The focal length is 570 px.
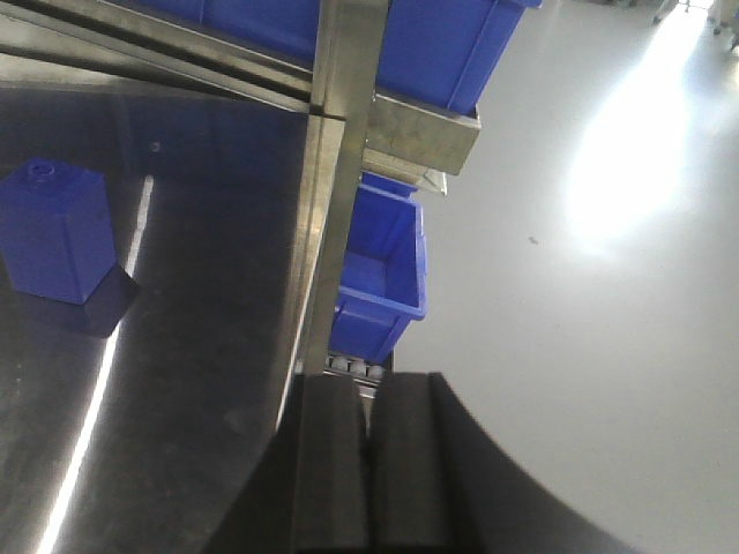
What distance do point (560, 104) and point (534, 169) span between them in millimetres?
683

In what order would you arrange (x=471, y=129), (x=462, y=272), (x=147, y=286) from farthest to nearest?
(x=462, y=272) > (x=471, y=129) > (x=147, y=286)

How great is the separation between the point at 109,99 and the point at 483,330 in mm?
1078

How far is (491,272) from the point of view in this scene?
160.2 centimetres

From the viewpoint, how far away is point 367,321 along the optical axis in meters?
1.051

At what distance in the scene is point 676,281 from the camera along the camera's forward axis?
1.729 m

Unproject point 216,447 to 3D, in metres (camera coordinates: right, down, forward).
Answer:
(-0.079, 0.098, 0.297)

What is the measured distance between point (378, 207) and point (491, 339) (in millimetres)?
436

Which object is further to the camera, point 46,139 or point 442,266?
point 442,266

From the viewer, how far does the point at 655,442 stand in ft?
4.151

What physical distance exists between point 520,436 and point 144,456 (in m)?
1.056

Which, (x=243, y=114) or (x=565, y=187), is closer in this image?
(x=243, y=114)

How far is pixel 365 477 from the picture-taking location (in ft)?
0.275

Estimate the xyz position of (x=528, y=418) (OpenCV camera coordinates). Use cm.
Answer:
(34.5, 35.0, 125.1)

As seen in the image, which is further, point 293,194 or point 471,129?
point 471,129

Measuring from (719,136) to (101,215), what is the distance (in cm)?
292.0

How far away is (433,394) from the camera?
4.06 inches

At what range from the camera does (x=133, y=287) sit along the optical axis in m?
0.371

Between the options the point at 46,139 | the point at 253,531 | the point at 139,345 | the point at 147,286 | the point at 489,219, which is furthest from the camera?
the point at 489,219

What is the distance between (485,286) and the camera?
155.1 centimetres

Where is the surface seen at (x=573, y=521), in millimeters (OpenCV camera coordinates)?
(25, 33, 71)

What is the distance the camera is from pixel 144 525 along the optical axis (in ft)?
0.861

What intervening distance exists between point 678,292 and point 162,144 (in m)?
1.616
